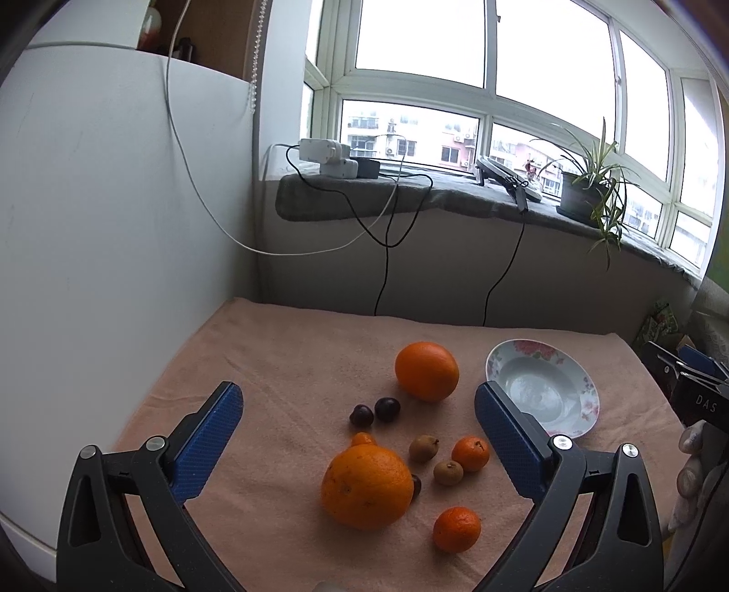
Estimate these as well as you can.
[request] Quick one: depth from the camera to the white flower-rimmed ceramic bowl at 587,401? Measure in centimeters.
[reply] Approx. 26 cm
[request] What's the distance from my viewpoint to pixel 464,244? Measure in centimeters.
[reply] Approx. 51 cm
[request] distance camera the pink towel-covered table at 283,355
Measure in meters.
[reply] Approx. 0.35 m
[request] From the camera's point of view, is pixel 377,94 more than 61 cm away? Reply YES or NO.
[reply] YES
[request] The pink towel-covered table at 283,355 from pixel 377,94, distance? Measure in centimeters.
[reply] Approx. 116 cm
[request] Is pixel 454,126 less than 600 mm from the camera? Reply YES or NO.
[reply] NO
